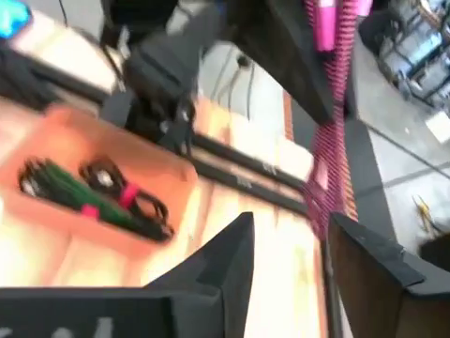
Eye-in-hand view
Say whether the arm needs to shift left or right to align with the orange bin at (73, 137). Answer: That's left.
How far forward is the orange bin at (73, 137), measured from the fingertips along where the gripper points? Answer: About 28.6 centimetres along the axis.
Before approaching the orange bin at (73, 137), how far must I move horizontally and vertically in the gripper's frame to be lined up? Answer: Move 26.0 centimetres to the left and 4.1 centimetres down.
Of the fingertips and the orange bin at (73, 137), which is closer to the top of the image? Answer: The orange bin at (73, 137) is closer to the top edge than the fingertips.
